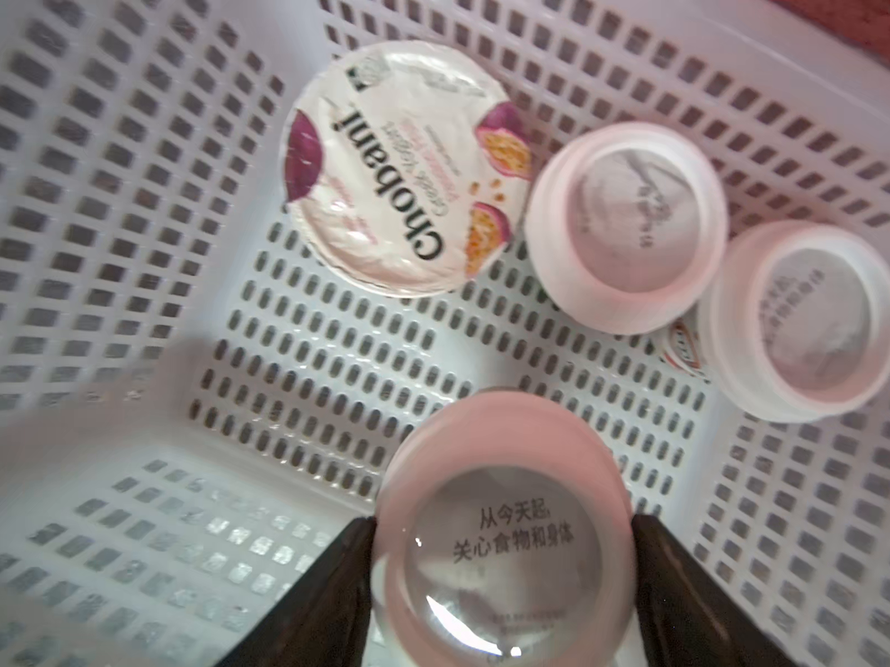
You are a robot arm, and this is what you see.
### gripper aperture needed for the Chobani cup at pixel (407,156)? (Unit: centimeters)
Roughly 9.5 cm.

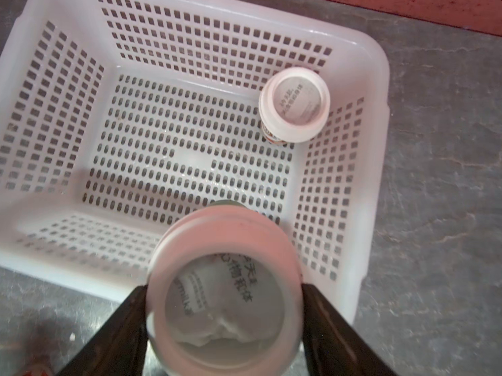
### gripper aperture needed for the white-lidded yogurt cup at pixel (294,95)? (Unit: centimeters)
Roughly 6.9 cm.

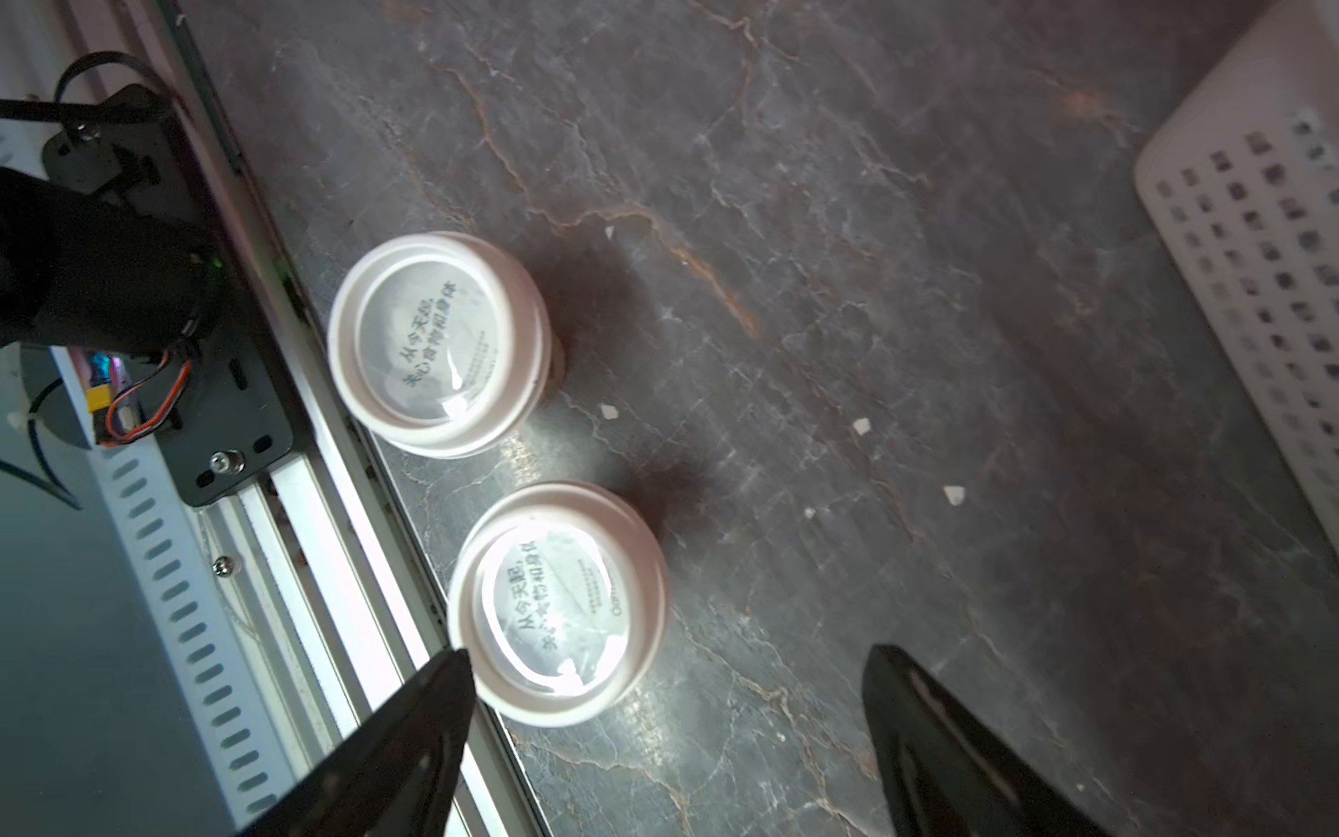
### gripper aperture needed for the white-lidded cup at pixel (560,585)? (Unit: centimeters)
Roughly 6.8 cm.

